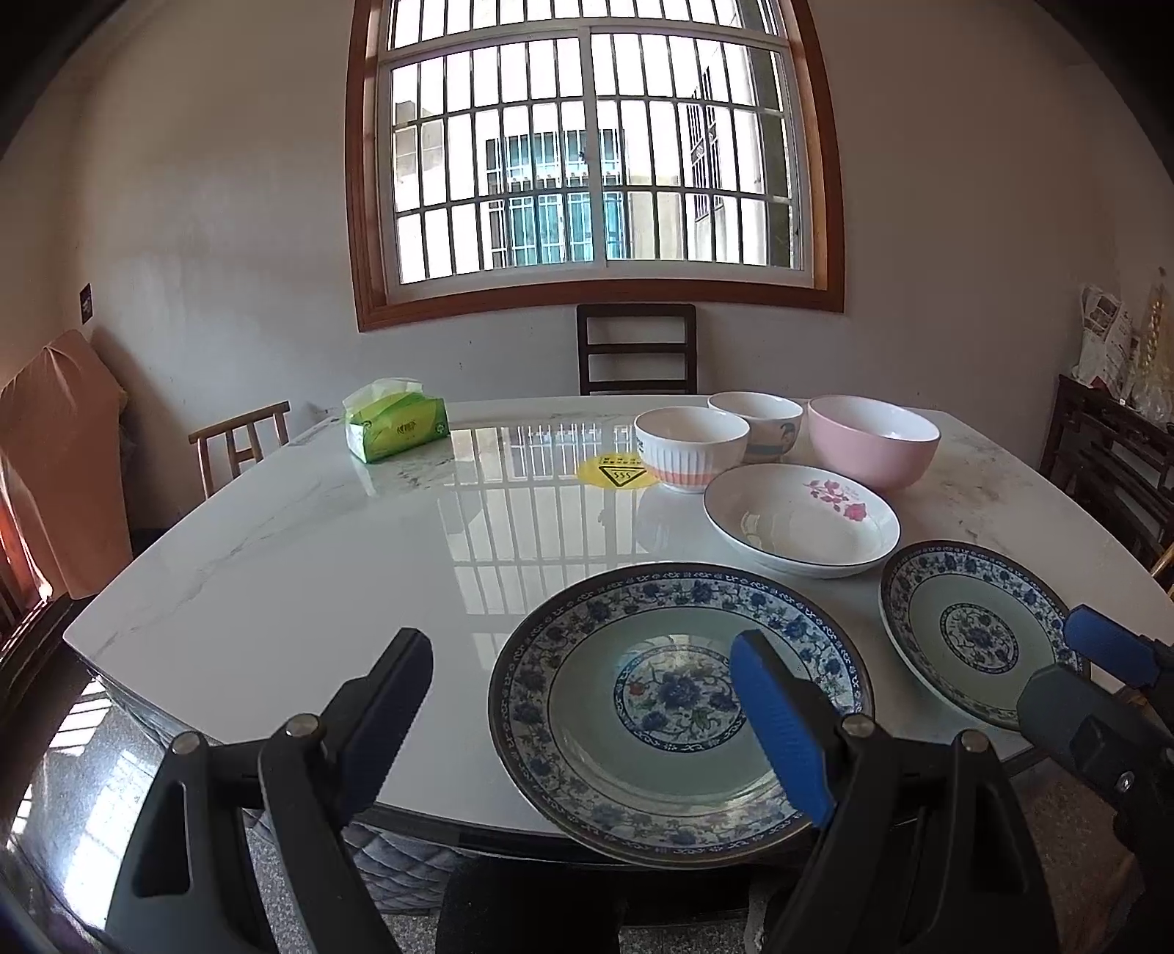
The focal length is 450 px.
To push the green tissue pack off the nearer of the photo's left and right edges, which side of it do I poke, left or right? right
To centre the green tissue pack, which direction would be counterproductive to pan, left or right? right
